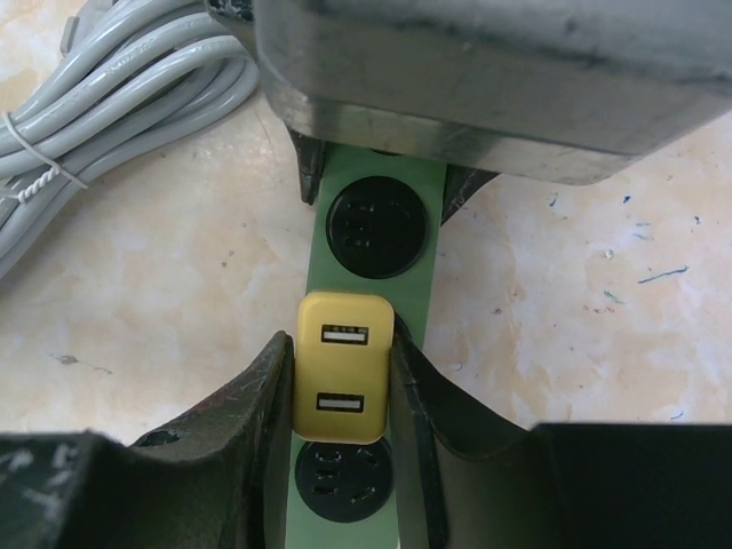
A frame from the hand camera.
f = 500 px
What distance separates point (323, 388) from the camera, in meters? Roughly 0.130 meters.
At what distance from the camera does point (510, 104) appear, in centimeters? It's roughly 4.2 centimeters from the lens.
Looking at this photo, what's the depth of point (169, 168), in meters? The depth is 0.201 meters.
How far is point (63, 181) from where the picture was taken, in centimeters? Somewhere near 17.7 centimeters.
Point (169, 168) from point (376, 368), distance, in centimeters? 12.8 centimeters
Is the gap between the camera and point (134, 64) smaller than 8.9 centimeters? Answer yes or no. no
